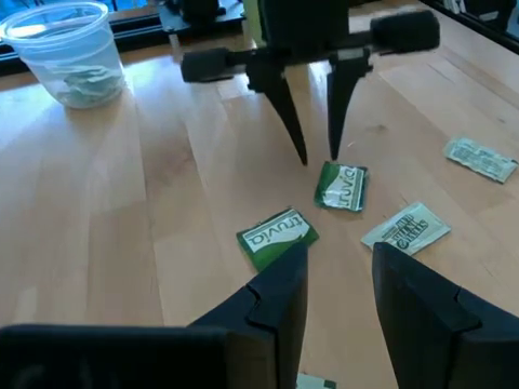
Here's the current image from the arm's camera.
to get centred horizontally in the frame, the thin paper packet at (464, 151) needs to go left.
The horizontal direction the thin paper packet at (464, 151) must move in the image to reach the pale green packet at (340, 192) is left.
